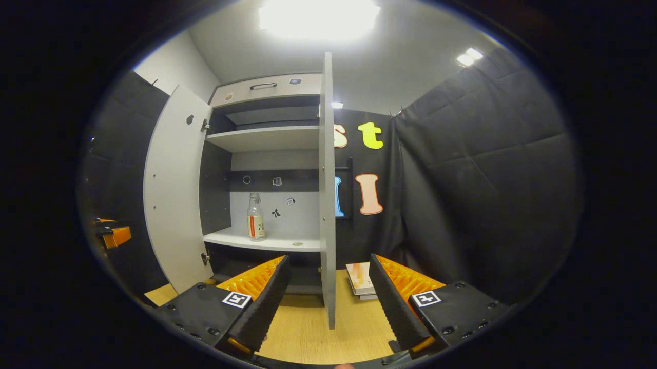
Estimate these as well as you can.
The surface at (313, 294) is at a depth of 0.61 m.
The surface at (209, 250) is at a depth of 0.51 m.
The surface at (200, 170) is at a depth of 0.51 m.
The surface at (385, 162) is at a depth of 1.26 m.
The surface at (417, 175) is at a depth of 1.06 m.
